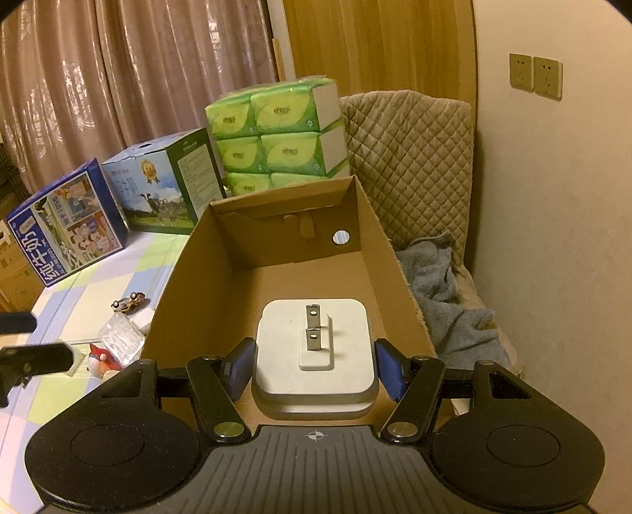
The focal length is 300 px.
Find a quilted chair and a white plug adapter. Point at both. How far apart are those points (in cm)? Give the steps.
Quilted chair: pixel (411, 166), depth ≈ 68.2 cm
White plug adapter: pixel (314, 356), depth ≈ 11.4 cm
Offset across the image ≈ 38.6 cm
Depth offset = 68.2 - 11.4 = 56.8 cm
Distance = √(offset across the image² + depth offset²) = √(38.6² + 56.8²) = 68.7 cm
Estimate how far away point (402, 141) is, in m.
0.646
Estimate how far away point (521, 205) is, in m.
0.605
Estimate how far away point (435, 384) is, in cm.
7.6
